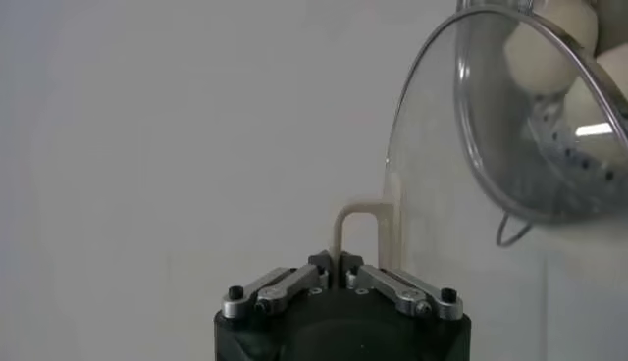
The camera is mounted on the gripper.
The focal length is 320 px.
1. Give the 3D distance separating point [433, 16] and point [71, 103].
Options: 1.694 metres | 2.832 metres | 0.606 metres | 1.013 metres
0.606 metres
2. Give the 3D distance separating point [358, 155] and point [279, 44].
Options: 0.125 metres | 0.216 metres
0.216 metres
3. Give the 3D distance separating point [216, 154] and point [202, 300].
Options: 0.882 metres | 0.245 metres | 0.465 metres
0.245 metres
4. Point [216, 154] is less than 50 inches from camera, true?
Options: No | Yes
Yes
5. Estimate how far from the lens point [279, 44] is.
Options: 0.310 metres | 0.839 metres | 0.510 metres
0.510 metres
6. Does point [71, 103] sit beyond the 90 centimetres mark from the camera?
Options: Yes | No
No
